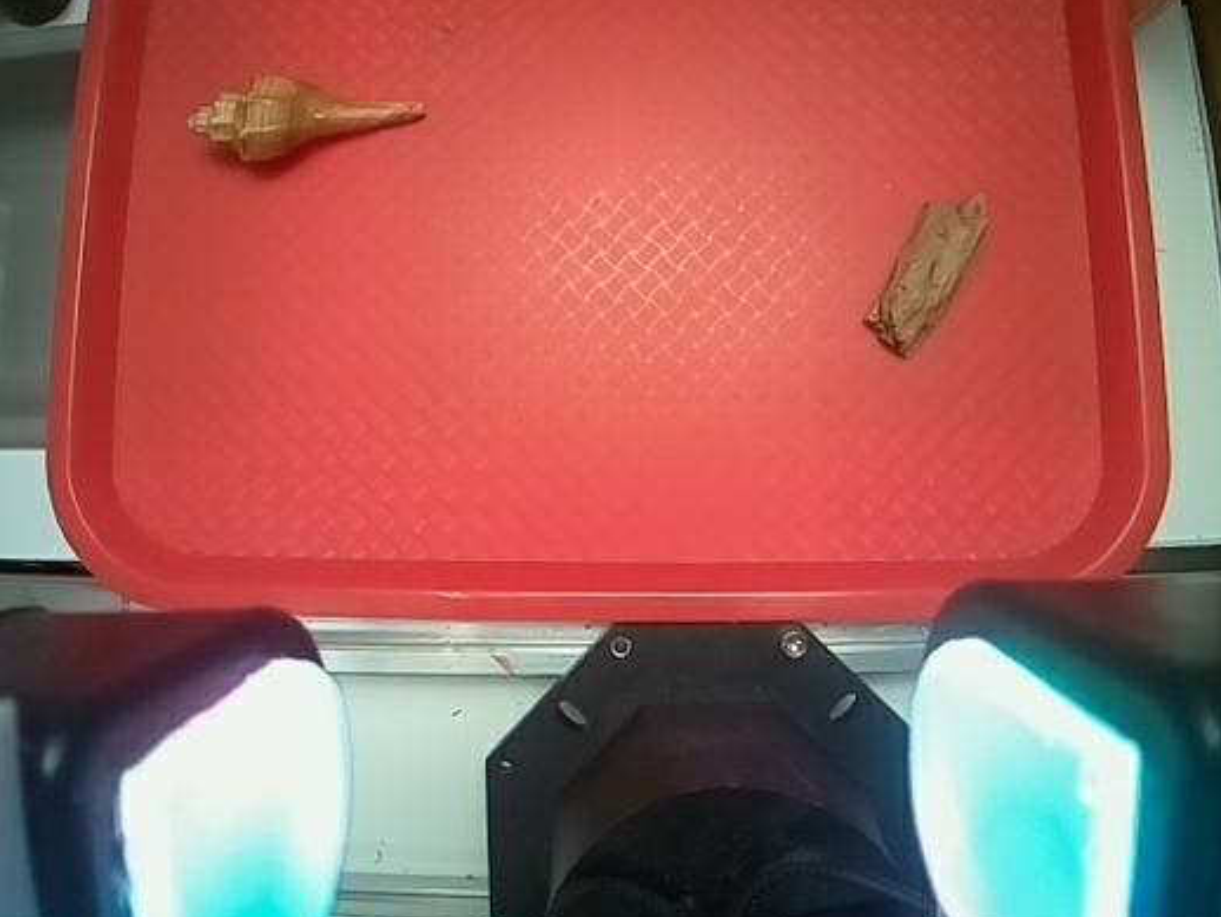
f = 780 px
The spot occupied by the spiral shell at [291, 116] is where the flat shell fragment at [927, 272] needs to end up; what move in the camera's left/right, up/down and forward/back directions gets it there? No need to be exact.
239 millimeters to the left, 60 millimeters up, 3 millimeters forward
Pick the flat shell fragment as your reference: is the red tray at [592, 592] to the left or to the right in the frame?
left
Is the width of the flat shell fragment smaller than 10 millimeters?
no
